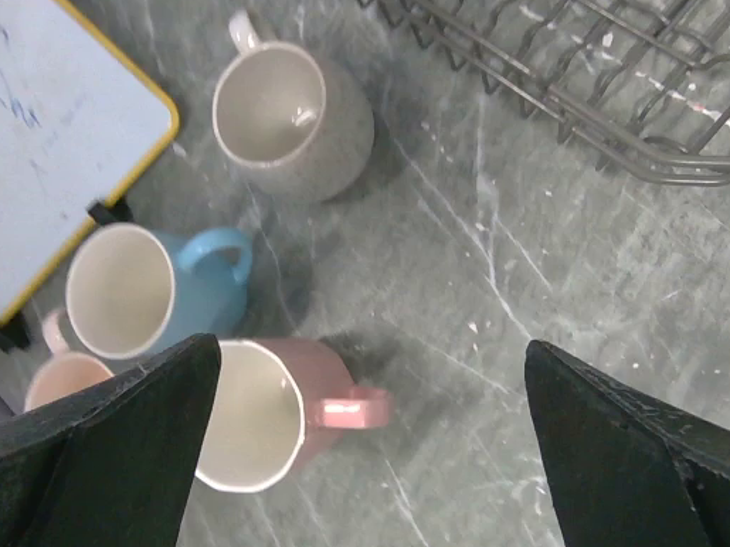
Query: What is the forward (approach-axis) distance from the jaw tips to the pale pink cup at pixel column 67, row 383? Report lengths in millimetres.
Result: approx. 109 millimetres
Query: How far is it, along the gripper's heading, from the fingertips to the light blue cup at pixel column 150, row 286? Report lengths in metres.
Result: approx. 0.172 metres
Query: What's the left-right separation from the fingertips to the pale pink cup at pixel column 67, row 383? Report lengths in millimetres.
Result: left: 217 millimetres
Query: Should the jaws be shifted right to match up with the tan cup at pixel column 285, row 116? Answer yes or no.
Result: no
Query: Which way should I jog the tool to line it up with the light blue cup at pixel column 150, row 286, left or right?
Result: left
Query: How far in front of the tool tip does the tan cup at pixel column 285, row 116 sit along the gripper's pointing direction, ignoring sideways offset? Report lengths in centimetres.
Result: approx. 26.5 centimetres
